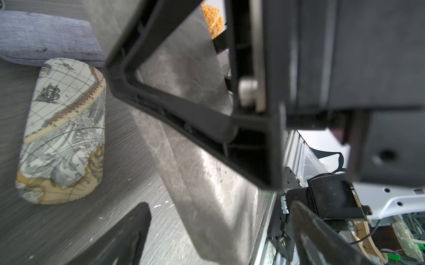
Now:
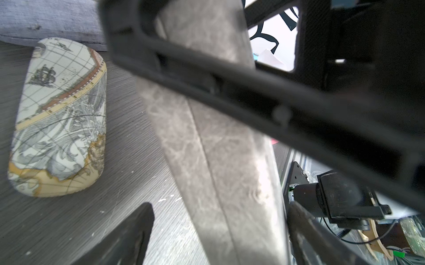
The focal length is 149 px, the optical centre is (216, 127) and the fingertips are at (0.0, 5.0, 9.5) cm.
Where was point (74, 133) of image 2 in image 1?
[76, 145]
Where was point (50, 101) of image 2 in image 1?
[55, 116]
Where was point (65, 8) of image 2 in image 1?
[69, 31]
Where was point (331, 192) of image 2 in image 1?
[318, 195]
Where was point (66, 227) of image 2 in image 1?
[67, 232]
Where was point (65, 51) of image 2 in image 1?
[68, 70]
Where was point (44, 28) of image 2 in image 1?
[50, 50]
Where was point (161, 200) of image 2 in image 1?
[156, 206]
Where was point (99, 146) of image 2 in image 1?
[99, 156]
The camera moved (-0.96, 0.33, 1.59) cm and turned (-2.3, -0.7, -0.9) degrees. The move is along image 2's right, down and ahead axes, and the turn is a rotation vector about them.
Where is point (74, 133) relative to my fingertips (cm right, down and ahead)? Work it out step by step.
In image 1: (76, 145)
Lens distortion: small
With the camera's turn undone = (76, 145) rotated by (2.3, 0.7, 0.9) degrees = (80, 137)
Parallax in x = 80 - 74 = 6 px, too small to triangulate
Depth: about 13.5 cm
Right of the camera = (x - centre x) * depth / focal length = (74 - 216) * 13.5 / 149 = -12.9 cm
Down from the camera = (y - centre y) * depth / focal length = (133 - 127) * 13.5 / 149 = 0.5 cm
From the fingertips = (right, down, depth) - fingertips = (-12.9, 0.5, 13.5) - (0.0, 5.0, 9.5) = (-12.9, -4.5, 4.0) cm
Between the fingers? no
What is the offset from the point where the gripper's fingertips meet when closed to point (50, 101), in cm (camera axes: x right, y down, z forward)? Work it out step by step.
In image 1: (55, 116)
Lens distortion: small
With the camera's turn undone = (55, 116) rotated by (2.3, 0.7, 0.9) degrees = (58, 108)
Parallax in x = 58 - 50 = 8 px, too small to triangulate
Depth: about 13.1 cm
Right of the camera = (x - centre x) * depth / focal length = (50 - 216) * 13.1 / 149 = -14.6 cm
Down from the camera = (y - centre y) * depth / focal length = (101 - 127) * 13.1 / 149 = -2.3 cm
From the fingertips = (right, down, depth) - fingertips = (-14.6, -2.3, 13.1) - (0.0, 5.0, 9.5) = (-14.6, -7.3, 3.6) cm
Between the fingers? no
